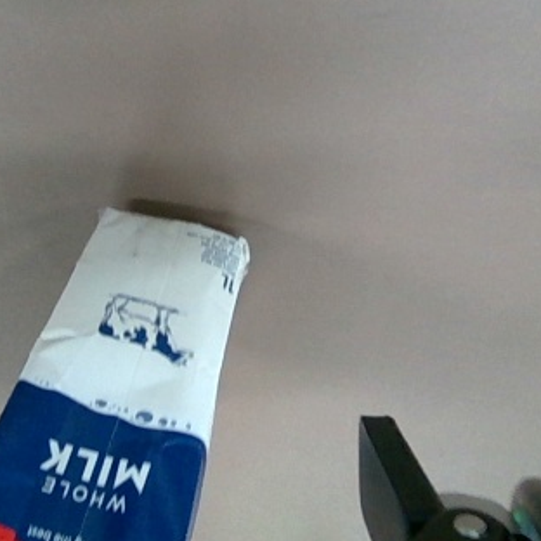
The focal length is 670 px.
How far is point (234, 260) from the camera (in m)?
0.302
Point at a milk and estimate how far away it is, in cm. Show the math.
Location: (141, 358)
Opposite edges: (10, 397), (207, 447)
Size in the image = √((207 − 10)² + (447 − 397)²) = 203 px
True size ≈ 6.0 cm
Depth = focal length × true size / size in the image = 670 × 6.0 / 203 = 19.8 cm
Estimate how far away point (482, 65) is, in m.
0.288
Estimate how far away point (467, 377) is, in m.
0.363
